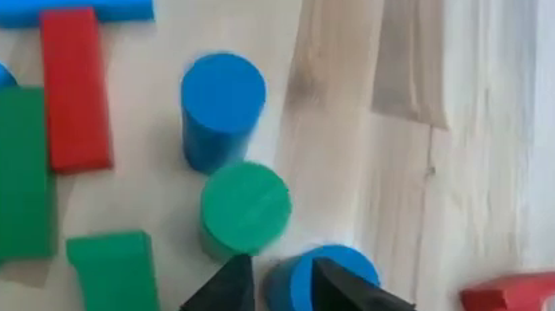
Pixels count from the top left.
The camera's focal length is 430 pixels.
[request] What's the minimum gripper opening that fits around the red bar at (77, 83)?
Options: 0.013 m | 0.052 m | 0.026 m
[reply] 0.026 m
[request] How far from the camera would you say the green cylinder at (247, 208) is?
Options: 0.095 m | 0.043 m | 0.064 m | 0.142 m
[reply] 0.142 m
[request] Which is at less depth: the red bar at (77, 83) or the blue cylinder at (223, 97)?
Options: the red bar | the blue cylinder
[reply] the blue cylinder
